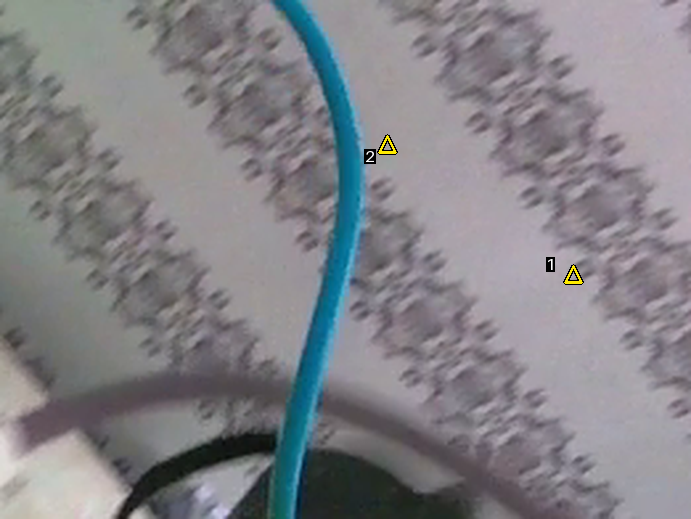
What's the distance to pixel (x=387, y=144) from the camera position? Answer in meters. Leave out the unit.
0.661
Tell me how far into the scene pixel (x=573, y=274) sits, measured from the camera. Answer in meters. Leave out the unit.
0.687
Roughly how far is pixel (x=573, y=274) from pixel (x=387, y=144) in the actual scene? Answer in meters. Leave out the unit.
0.148
